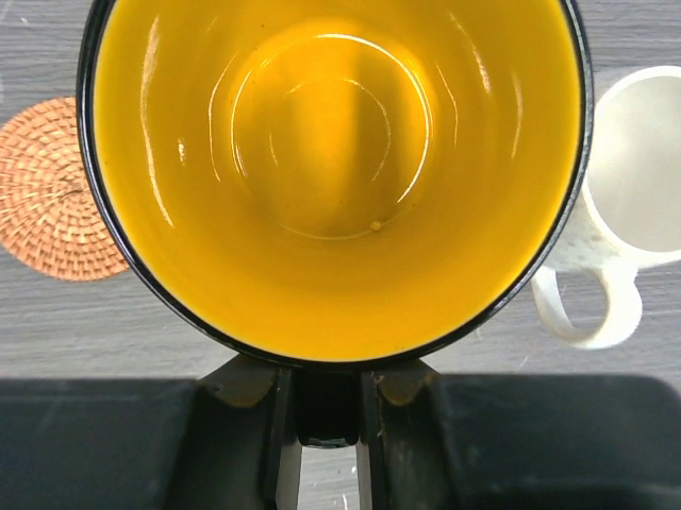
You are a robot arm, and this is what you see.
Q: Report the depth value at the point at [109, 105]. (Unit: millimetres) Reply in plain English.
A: The depth is 79 millimetres.
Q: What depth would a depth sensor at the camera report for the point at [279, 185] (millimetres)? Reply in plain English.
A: Estimated at 134 millimetres.
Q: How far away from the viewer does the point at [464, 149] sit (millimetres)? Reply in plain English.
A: 111 millimetres, roughly.
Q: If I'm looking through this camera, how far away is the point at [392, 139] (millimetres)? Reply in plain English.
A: 132 millimetres.
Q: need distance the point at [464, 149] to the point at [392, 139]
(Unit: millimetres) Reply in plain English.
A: Around 28 millimetres, point to point.
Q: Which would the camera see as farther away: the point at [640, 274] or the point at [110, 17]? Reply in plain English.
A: My answer is the point at [640, 274].
